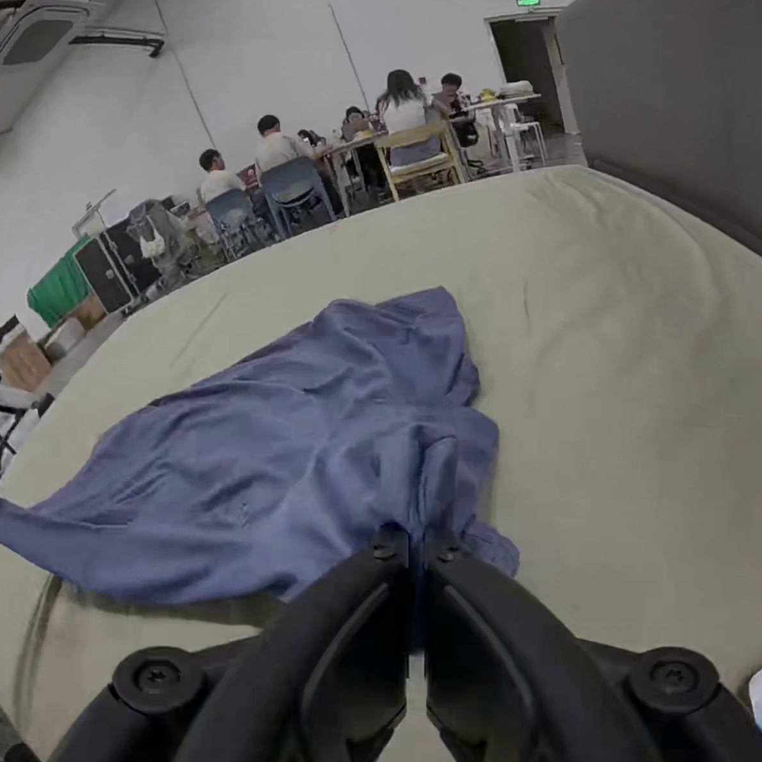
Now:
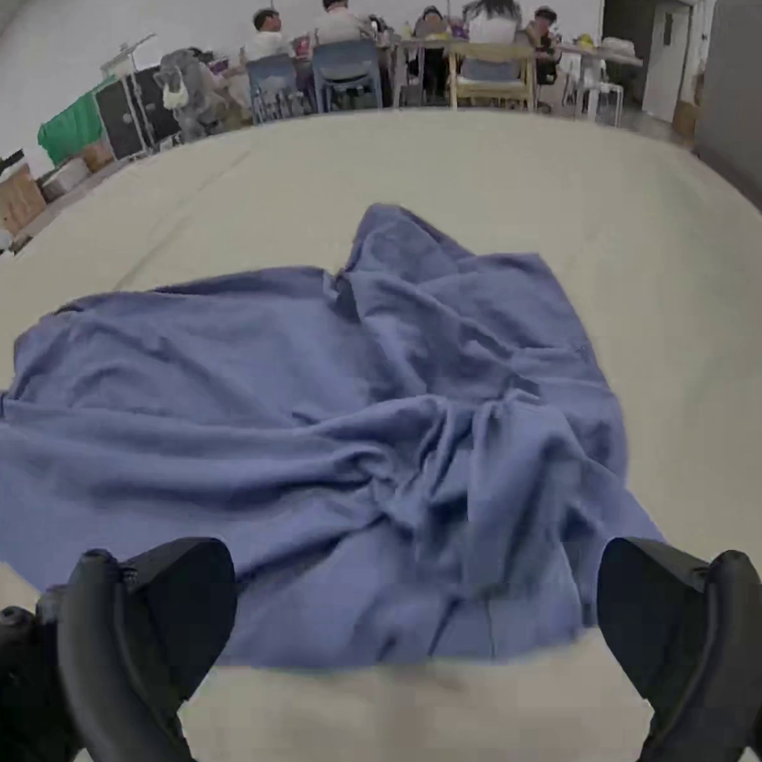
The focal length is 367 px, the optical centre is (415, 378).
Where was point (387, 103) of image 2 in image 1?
[338, 209]
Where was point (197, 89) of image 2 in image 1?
[170, 235]
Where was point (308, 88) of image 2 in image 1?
[266, 213]
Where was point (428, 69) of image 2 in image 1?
[365, 165]
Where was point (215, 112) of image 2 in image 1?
[191, 253]
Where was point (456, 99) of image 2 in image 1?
[395, 187]
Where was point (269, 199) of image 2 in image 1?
[257, 320]
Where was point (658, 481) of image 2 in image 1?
[520, 404]
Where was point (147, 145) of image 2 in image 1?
[134, 295]
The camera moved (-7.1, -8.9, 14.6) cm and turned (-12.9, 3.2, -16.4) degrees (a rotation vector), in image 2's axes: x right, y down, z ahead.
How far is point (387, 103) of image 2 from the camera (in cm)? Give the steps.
In image 1: (338, 209)
Lens distortion: too large to triangulate
Depth: about 263.6 cm
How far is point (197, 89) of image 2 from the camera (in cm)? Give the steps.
In image 1: (170, 235)
Lens distortion: too large to triangulate
Depth: about 232.4 cm
